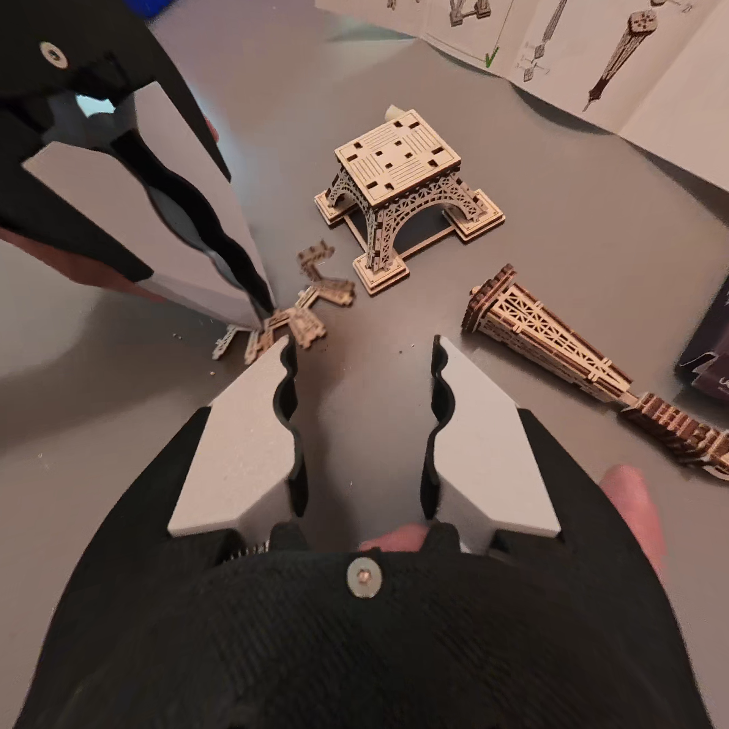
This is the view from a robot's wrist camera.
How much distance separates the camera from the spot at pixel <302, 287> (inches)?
~7.2in.
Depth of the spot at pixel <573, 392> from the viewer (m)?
~0.133m.
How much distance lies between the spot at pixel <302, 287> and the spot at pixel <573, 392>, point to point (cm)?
~14.9cm.
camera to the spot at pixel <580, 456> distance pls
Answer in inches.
~4.9in.
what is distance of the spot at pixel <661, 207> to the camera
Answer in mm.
~150mm.
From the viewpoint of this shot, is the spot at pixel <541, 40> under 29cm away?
Yes.
